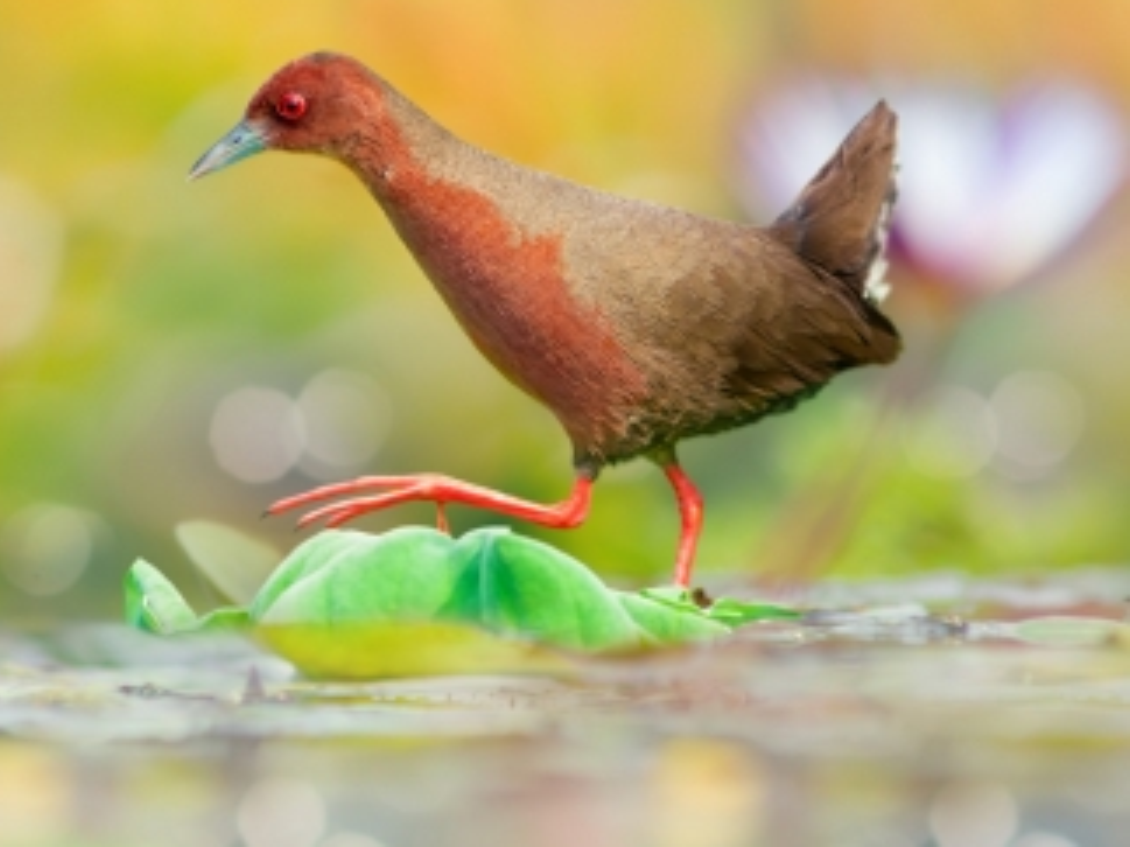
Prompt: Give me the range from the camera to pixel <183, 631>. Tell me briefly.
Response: Seen from the camera, pixel <183, 631> lies at a depth of 940 mm.

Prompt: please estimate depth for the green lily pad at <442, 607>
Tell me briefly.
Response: Along the camera's viewing axis, the green lily pad at <442, 607> is 917 mm out.

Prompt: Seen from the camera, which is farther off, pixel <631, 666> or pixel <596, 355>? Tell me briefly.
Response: Ranking pixel <631, 666> and pixel <596, 355> by depth, the farther comes out as pixel <596, 355>.

